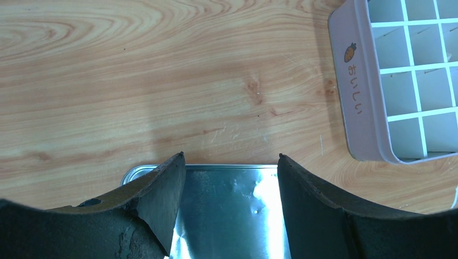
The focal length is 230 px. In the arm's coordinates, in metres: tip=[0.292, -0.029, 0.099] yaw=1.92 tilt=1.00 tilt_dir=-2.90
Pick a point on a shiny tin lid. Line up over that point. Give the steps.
Shiny tin lid: pixel (227, 210)
Going straight down, the gripper lands at: (217, 157)
Offset right in the image ≈ 0.011 m
Offset up in the image ≈ -0.053 m
Image right, in the arm's axes = (cos(yaw), sin(yaw)) = (cos(1.92), sin(1.92)) = (-0.342, 0.940)
Image up, in the arm's axes = (-sin(yaw), cos(yaw)) = (-0.940, -0.342)
Move = offset right · image right + offset up · image up = 0.011 · (-0.342, 0.940) + (-0.053) · (-0.940, -0.342) = (0.046, 0.028) m
Goal = tip + move = (0.292, -0.029) + (0.046, 0.028) = (0.338, -0.001) m
Distance to move = √(0.046² + 0.028²) = 0.054 m
Lined up before moving (within 0.02 m)? 0.054 ≥ 0.02, so no
